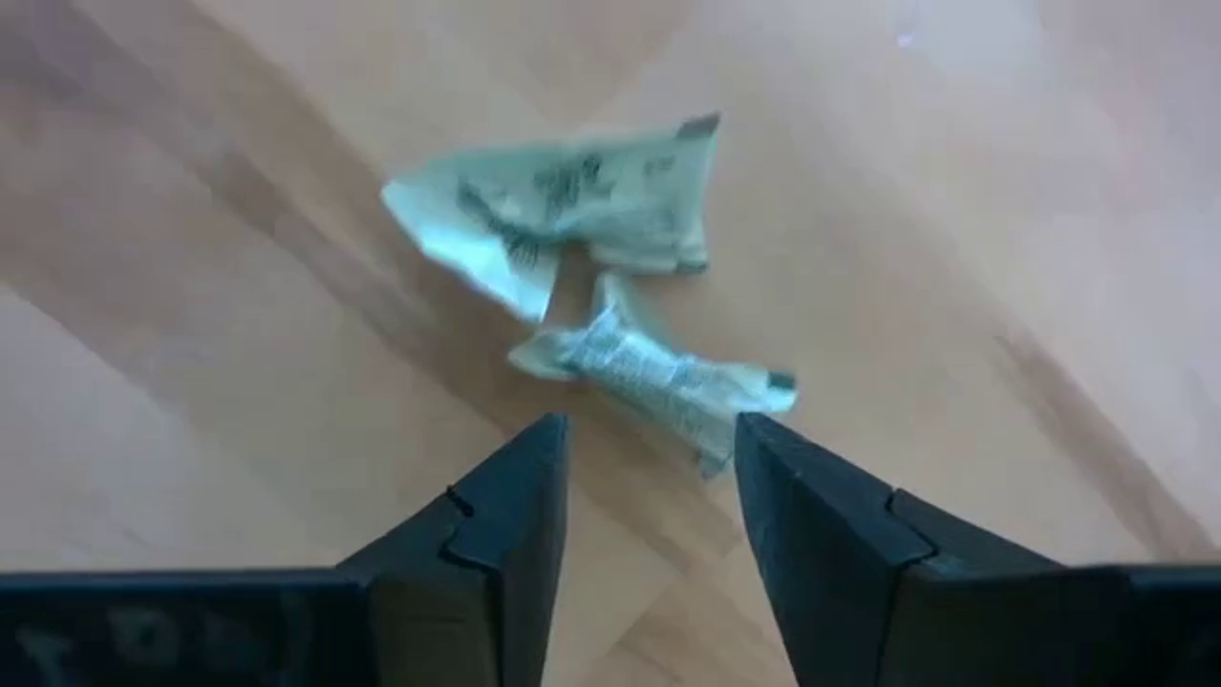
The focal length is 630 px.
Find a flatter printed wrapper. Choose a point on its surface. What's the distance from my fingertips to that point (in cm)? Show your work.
Where the fingertips would meet: at (666, 448), depth ≈ 10.9 cm
Flatter printed wrapper: at (489, 208), depth ≈ 11.0 cm
Forward = object depth - fingertip depth = 11.0 - 10.9 = 0.1 cm
Right of the fingertips ≈ -3.1 cm
Down from the fingertips ≈ -4.2 cm
Total distance = sqrt(forward^2 + right^2 + down^2) = sqrt(0.1^2 + (-3.1)^2 + (-4.2)^2) = 5.2 cm
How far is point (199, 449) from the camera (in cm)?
11.3
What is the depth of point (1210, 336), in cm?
14.1
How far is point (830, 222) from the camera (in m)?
0.126
